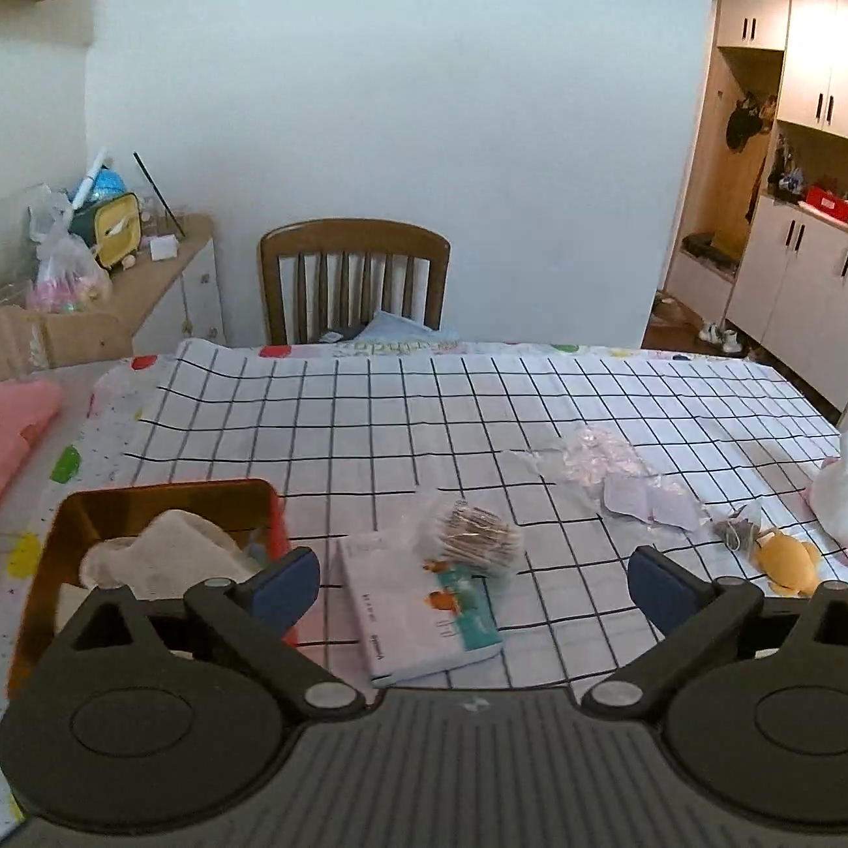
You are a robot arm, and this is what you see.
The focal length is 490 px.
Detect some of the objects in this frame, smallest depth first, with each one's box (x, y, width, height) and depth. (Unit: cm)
- brown box: [8, 479, 282, 218]; 28.4 cm
- white book: [339, 532, 163, 155]; 29.5 cm
- crumpled clear plastic bag: [515, 425, 195, 107]; 47.5 cm
- white cabinet: [132, 241, 94, 115]; 84.7 cm
- brown wooden chair: [260, 219, 190, 125]; 110.6 cm
- white cabinet: [763, 215, 81, 167]; 205.5 cm
- white cabinet: [726, 196, 80, 146]; 225.8 cm
- white cabinet: [665, 252, 67, 73]; 275.5 cm

